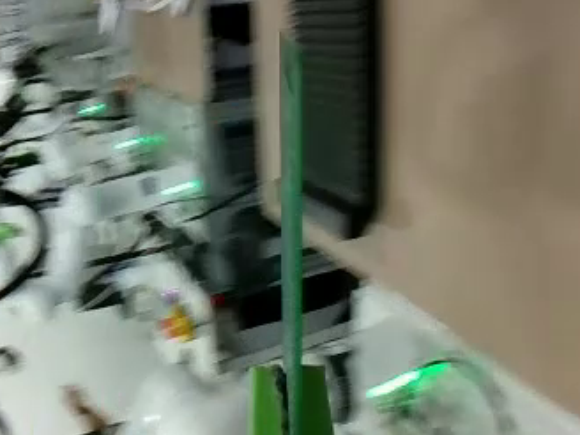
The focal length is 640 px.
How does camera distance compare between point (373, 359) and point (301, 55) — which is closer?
point (301, 55)

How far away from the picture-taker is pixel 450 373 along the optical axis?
2.864 feet

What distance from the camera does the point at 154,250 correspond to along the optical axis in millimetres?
2542

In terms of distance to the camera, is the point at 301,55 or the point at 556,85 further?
the point at 301,55

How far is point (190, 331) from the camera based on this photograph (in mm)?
2131

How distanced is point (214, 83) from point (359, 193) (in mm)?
1188

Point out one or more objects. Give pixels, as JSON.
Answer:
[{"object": "PCB", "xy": [289, 198]}]

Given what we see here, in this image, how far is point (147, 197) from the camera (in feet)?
6.173

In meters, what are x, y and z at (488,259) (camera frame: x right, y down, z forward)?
(0.176, 0.036, 0.543)

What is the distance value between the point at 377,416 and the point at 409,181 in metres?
0.427

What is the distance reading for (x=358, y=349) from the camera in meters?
0.917

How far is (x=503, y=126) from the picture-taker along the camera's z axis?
498 millimetres

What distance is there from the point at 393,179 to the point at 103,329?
15.601 feet

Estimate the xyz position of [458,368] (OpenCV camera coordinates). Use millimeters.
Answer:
(237, 210, 851)

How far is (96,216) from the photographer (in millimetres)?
1819

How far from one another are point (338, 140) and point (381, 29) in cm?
14.0

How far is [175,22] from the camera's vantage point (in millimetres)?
1883

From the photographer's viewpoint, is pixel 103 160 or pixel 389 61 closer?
pixel 389 61
